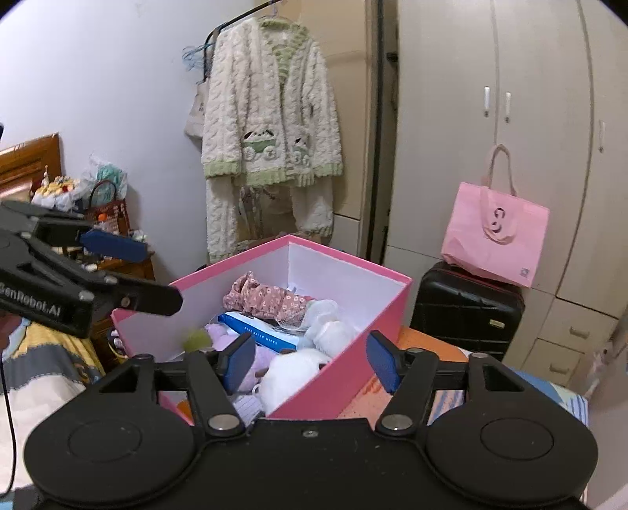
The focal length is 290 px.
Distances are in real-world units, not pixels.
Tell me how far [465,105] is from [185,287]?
0.969 metres

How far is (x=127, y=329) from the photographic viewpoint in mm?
272

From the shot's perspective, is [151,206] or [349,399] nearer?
[349,399]

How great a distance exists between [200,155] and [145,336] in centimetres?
138.6

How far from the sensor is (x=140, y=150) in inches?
45.81

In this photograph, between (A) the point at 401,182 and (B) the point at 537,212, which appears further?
(A) the point at 401,182

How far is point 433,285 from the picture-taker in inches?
33.58

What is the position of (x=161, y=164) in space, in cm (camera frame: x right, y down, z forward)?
(-75.0, -54.7, 127.8)

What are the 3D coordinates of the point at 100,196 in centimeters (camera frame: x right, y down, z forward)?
(-90.9, -33.3, 100.6)

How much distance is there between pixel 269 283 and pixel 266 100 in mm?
742

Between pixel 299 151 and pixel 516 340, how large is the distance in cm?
113.1

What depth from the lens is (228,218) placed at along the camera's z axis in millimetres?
1021

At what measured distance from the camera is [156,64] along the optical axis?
3.303 ft

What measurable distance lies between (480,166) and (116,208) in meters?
1.444

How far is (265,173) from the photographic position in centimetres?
96.3

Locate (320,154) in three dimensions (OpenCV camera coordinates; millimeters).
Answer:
(42, -463, 1081)

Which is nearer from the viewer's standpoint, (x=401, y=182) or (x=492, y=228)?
(x=492, y=228)

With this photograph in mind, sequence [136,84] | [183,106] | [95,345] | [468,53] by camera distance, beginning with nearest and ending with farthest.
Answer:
1. [468,53]
2. [95,345]
3. [136,84]
4. [183,106]

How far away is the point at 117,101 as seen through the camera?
3.173 feet

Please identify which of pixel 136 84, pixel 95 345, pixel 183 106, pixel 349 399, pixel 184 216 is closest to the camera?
pixel 349 399

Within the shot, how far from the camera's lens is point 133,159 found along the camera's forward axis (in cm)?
115.6

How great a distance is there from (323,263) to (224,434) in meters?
0.378

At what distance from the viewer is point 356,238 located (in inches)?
52.35
